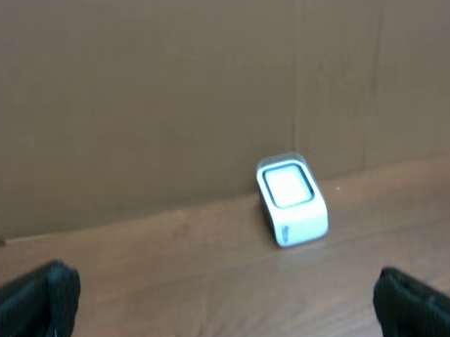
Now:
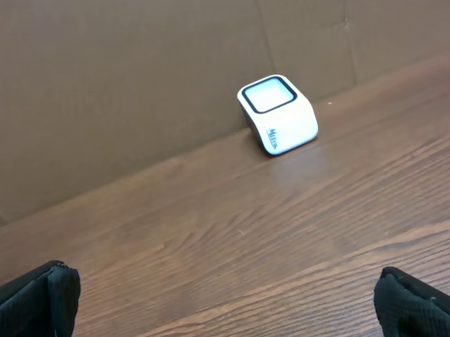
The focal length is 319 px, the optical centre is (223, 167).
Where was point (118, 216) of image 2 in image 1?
[125, 278]
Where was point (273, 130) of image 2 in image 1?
[287, 226]
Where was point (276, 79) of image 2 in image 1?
[295, 167]
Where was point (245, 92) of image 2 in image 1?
[264, 174]
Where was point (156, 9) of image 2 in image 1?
[191, 77]
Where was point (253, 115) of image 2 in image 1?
[271, 207]
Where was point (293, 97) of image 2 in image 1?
[311, 196]
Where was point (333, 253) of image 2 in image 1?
out of view
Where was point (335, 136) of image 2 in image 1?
[341, 238]
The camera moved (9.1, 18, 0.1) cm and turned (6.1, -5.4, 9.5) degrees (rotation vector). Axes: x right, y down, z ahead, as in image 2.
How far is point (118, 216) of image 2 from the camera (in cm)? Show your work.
Same point in image 1: (125, 278)
Lens distortion: small
Corrected for the turn = (125, 278) rotated by (-6.1, 5.4, -9.5) degrees = (176, 327)
Disparity in y = 327 - 216 = 111 px
Pixels from centre = 327 - 167 = 160 px
Depth = (focal length * move down - pixels from centre * move ahead) / disparity = (319 * 18 - 160 * 0.1) / 111 = (5742 - 16) / 111 = 5726 / 111 = 51.6 cm
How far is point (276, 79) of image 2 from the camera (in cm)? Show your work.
Same point in image 1: (295, 167)
Lens distortion: small
Corrected for the turn = (295, 167) rotated by (-6.1, 5.4, -9.5) degrees = (329, 187)
Disparity in y = 187 - 79 = 108 px
Pixels from centre = 187 - 167 = 20 px
Depth = (focal length * move down - pixels from centre * move ahead) / disparity = (319 * 18 - 20 * 0.1) / 108 = (5742 - 2) / 108 = 5740 / 108 = 53.1 cm
